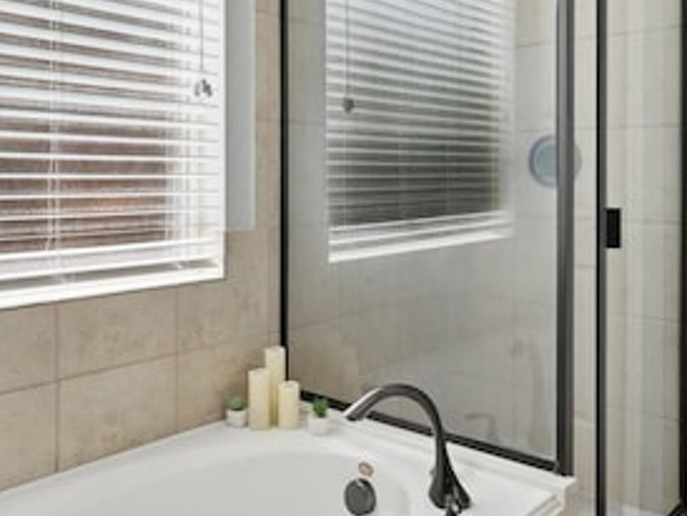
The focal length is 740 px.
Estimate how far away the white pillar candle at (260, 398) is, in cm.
185.9
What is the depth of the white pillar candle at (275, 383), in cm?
190.9
